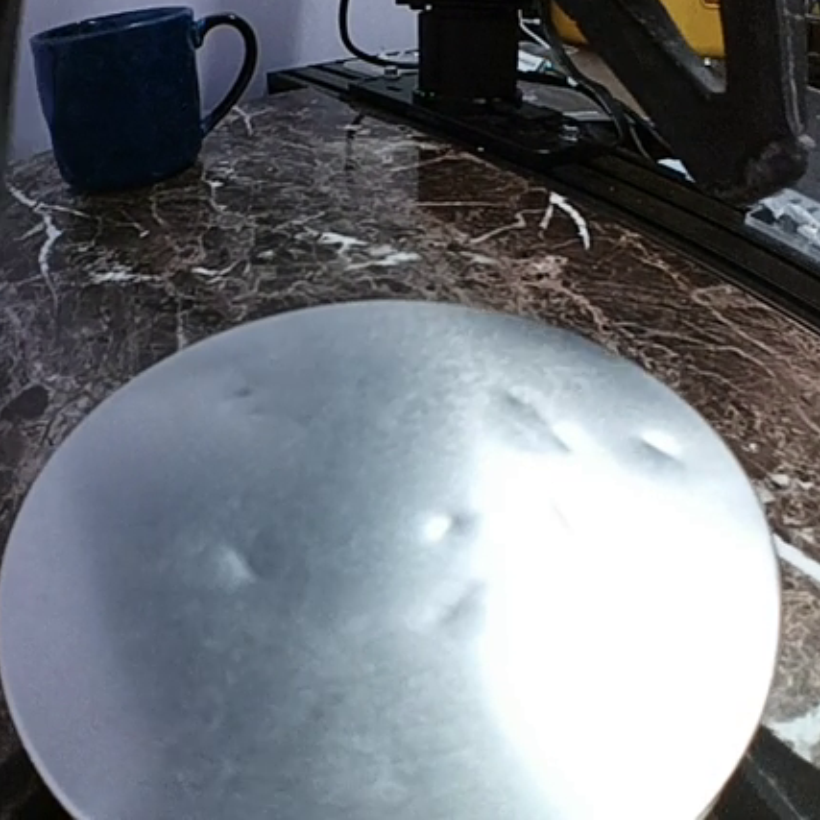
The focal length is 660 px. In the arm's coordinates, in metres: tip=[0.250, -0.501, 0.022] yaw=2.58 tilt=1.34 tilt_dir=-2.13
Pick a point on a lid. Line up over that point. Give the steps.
Lid: at (379, 559)
Spot straight below the gripper: (398, 710)
Gap right in the image ≈ -0.002 m
Gap up in the image ≈ -0.004 m
Image right, in the arm's axes = (cos(yaw), sin(yaw)) = (cos(2.58), sin(2.58)) = (-0.846, 0.533)
Image up, in the arm's axes = (-sin(yaw), cos(yaw)) = (-0.533, -0.846)
Move = gap right · image right + gap up · image up = -0.002 · (-0.846, 0.533) + (-0.004) · (-0.533, -0.846) = (0.004, 0.002) m
Target = tip + move = (0.250, -0.501) + (0.004, 0.002) = (0.254, -0.499) m
Distance to move = √(0.004² + 0.002²) = 0.004 m
Already lined up (within 0.02 m)? 0.004 < 0.02, so yes
